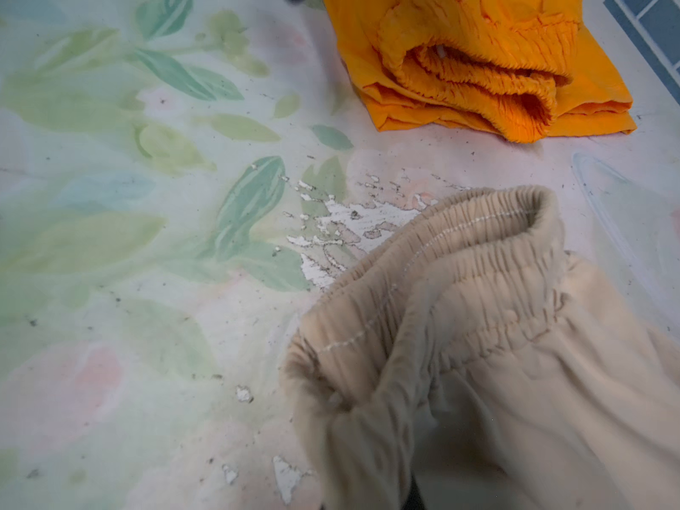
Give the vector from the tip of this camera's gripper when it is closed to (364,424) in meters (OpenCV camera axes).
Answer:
(0.000, -0.004, -0.005)

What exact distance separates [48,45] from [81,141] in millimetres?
56

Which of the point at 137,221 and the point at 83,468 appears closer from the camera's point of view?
the point at 83,468

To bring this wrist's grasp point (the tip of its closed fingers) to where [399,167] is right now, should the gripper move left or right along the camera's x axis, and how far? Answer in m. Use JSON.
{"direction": "right", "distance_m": 0.032}

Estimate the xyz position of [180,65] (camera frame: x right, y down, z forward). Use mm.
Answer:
(-88, -100, 175)

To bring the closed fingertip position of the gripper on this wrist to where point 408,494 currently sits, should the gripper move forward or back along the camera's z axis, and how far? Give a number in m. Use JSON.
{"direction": "back", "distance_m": 0.027}

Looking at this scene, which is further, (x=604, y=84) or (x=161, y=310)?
(x=604, y=84)

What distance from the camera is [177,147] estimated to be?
15.6cm

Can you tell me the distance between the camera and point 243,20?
0.655ft

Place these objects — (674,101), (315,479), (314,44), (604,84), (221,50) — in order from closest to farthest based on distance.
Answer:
(315,479) < (221,50) < (314,44) < (604,84) < (674,101)

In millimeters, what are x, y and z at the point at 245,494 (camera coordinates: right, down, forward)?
(-35, 85, 109)

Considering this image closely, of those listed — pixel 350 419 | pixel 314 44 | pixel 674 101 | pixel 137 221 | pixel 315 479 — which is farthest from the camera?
pixel 674 101

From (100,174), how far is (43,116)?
0.120 feet

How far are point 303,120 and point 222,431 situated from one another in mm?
158

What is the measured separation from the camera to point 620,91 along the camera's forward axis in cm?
25.8

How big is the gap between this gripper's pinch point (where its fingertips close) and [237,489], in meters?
0.057

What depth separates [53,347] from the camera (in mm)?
115

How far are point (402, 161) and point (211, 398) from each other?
16.1 centimetres

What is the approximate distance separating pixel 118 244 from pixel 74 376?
0.163ft

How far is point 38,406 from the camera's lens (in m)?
0.108

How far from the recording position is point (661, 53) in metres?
0.380

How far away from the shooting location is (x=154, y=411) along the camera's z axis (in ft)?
0.374

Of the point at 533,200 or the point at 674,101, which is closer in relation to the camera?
the point at 533,200

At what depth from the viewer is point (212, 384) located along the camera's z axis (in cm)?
12.1

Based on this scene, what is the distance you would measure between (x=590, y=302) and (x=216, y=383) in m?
0.224

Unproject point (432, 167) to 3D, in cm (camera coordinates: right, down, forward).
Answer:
(6.4, -5.6, 19.3)

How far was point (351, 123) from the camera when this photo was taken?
18.9 cm
